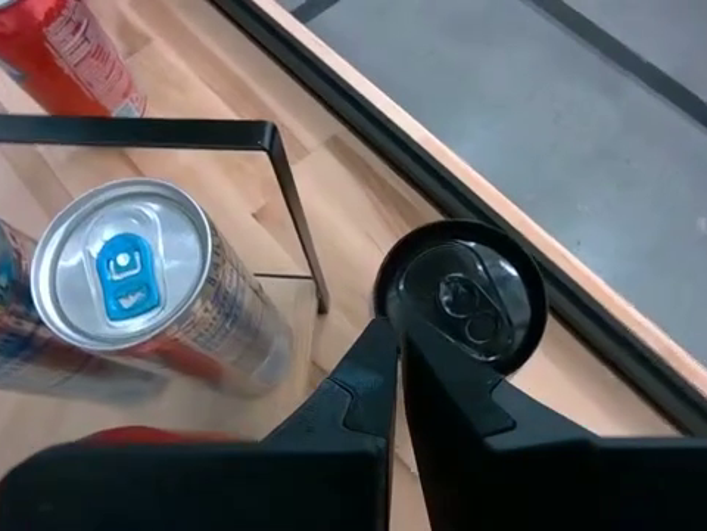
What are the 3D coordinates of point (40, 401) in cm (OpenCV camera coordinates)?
(-16.7, 7.3, 25.6)

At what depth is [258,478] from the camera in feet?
0.112

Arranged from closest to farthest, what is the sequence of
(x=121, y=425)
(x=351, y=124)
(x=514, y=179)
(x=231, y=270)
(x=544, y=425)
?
1. (x=544, y=425)
2. (x=231, y=270)
3. (x=121, y=425)
4. (x=351, y=124)
5. (x=514, y=179)

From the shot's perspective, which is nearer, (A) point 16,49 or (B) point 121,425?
(B) point 121,425

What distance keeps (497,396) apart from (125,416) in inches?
9.31

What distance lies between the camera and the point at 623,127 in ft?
4.127

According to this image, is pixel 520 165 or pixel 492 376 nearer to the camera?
pixel 492 376

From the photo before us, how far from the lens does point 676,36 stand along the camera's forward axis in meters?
1.352

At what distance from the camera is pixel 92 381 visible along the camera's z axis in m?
0.198

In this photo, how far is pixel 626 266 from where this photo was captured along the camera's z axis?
1124mm

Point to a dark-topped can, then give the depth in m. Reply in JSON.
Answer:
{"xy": [464, 307], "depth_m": 0.147}

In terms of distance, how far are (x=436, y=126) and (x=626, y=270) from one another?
603 mm

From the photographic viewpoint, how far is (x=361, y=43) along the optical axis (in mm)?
1419

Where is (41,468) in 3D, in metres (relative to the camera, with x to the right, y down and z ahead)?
(-0.022, 0.014, 0.034)

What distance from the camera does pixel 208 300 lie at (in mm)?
137

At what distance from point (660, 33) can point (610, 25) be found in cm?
14.2

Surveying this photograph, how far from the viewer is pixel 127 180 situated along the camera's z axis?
0.466ft

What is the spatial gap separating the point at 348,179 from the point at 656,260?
1070 mm
